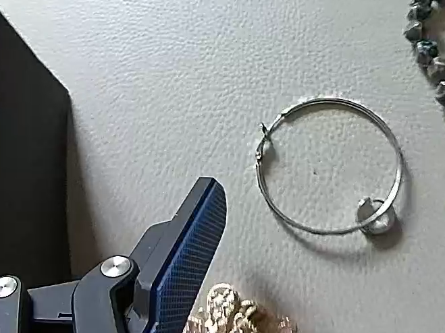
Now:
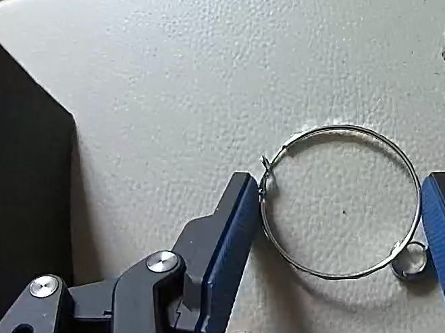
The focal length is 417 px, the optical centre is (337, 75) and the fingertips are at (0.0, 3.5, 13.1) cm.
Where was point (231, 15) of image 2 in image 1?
[214, 0]
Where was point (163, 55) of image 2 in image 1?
[153, 35]
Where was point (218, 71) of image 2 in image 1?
[202, 49]
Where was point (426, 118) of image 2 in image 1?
[388, 90]
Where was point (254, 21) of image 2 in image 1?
[235, 5]
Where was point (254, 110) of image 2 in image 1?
[235, 83]
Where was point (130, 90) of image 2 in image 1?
[122, 67]
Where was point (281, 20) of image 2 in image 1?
[259, 4]
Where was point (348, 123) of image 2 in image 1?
[322, 96]
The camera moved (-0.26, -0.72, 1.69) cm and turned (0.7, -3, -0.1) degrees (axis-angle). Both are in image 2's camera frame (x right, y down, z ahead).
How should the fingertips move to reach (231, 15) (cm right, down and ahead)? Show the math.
Match in image 1: (214, 0)
Lens distortion: small
Corrected for the turn = (214, 0) rotated by (-0.7, 3, 0.1) degrees = (238, 6)
Parallax in y = 6 − 15 = -9 px, too small to triangulate
Depth by eye ≈ 15.8 cm
Right of the camera = (x − centre x) × depth ÷ focal length = (231 − 337) × 15.8 ÷ 417 = -4.0 cm
Down from the camera = (y − centre y) × depth ÷ focal length = (15 − 75) × 15.8 ÷ 417 = -2.3 cm
Offset = (right, down, depth) − fingertips = (-4.0, -2.3, 15.8) − (0.0, 3.5, 13.1) = (-4.0, -5.8, 2.7) cm
Would the fingertips close on that exact spot? no
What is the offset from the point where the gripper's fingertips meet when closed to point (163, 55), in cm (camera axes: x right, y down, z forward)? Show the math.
Match in image 1: (153, 35)
Lens distortion: too large to triangulate
Depth by eye ≈ 14.8 cm
Right of the camera ≈ -6.6 cm
Down from the camera ≈ -0.7 cm
Offset = (right, down, depth) − fingertips = (-6.6, -0.7, 14.8) − (0.0, 3.5, 13.1) = (-6.6, -4.2, 1.7) cm
Would the fingertips close on that exact spot? no
